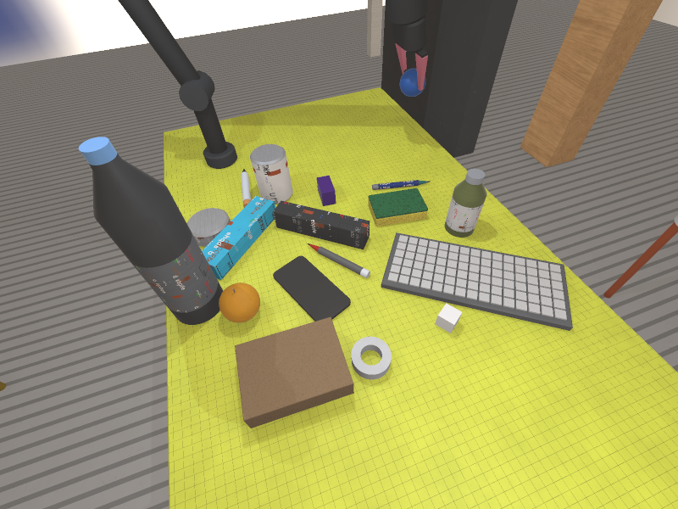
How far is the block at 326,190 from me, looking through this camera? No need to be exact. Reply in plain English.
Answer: The estimated depth of the block at 326,190 from the camera is 0.72 metres.
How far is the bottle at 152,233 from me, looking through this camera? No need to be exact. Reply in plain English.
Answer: The estimated depth of the bottle at 152,233 from the camera is 0.41 metres.
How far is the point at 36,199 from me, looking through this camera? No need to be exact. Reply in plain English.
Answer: The estimated depth of the point at 36,199 from the camera is 2.08 metres.
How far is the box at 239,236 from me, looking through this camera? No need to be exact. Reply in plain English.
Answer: The estimated depth of the box at 239,236 from the camera is 0.64 metres.
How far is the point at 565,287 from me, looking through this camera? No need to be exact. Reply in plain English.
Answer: The estimated depth of the point at 565,287 from the camera is 0.56 metres.
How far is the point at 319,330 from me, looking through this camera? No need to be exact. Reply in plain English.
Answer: The estimated depth of the point at 319,330 from the camera is 0.50 metres.
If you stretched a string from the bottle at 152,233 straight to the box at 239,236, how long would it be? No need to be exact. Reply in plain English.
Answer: The 3D distance between the bottle at 152,233 and the box at 239,236 comes to 0.23 metres.
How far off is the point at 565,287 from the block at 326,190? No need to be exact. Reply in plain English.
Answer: A string stretched from the block at 326,190 to the point at 565,287 would measure 0.48 metres.
